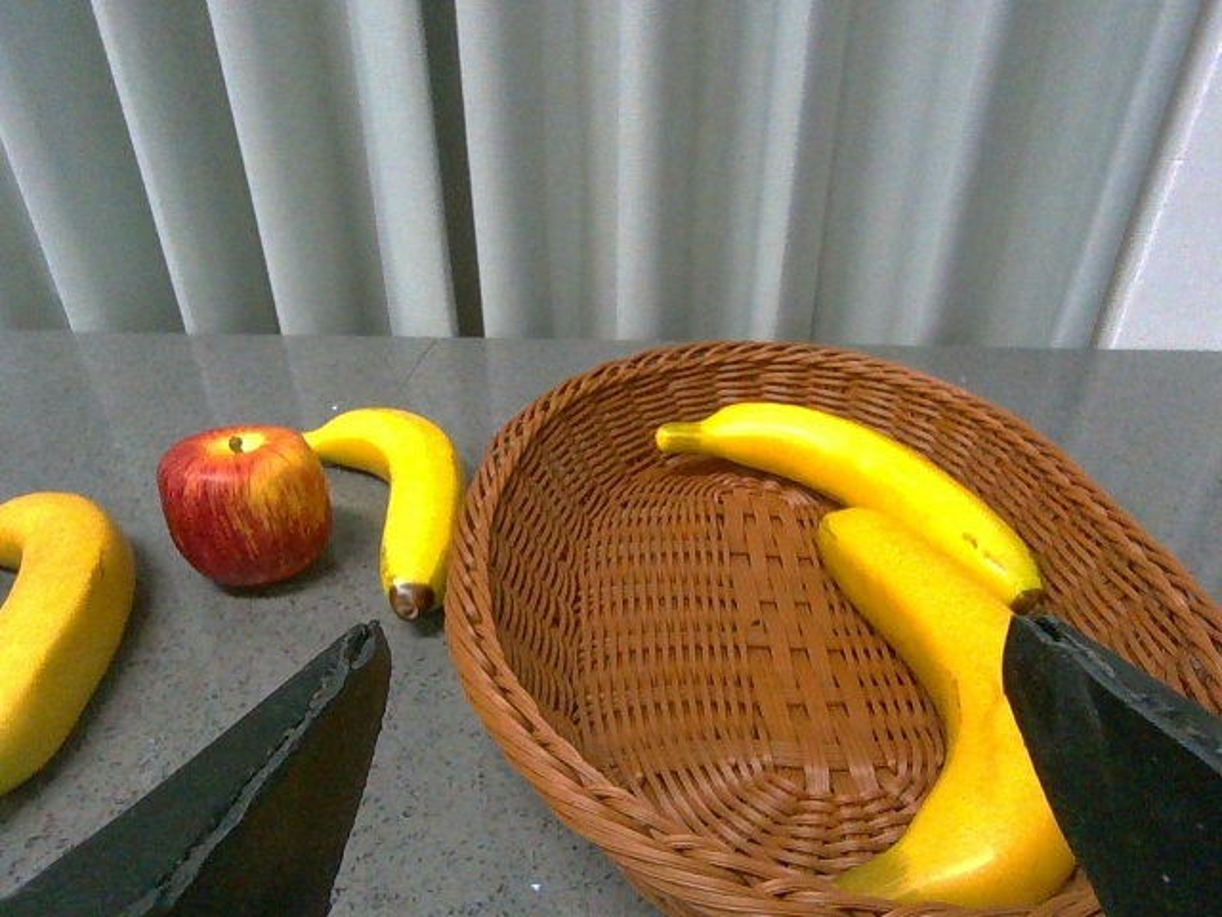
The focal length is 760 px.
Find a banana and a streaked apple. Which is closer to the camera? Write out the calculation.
Banana: pixel (65, 610), depth ≈ 29.3 cm
Streaked apple: pixel (243, 491), depth ≈ 32.6 cm
Depths: 29.3 < 32.6
Closer to the camera: banana
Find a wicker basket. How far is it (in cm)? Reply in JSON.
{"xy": [663, 660], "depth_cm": 30.0}
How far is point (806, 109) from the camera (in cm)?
55.9
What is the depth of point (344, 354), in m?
0.607
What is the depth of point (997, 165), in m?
0.590
